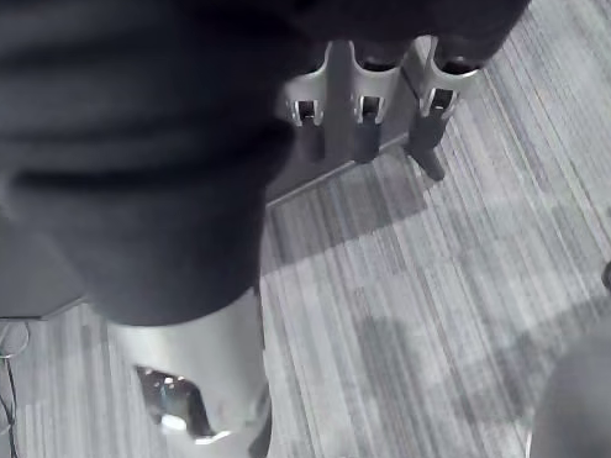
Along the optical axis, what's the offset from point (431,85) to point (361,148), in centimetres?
Roughly 4.6cm
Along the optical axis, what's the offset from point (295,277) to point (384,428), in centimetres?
Roughly -14.8cm
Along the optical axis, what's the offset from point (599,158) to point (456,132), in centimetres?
Roughly 11.1cm
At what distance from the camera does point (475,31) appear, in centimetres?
Roughly 7.6cm
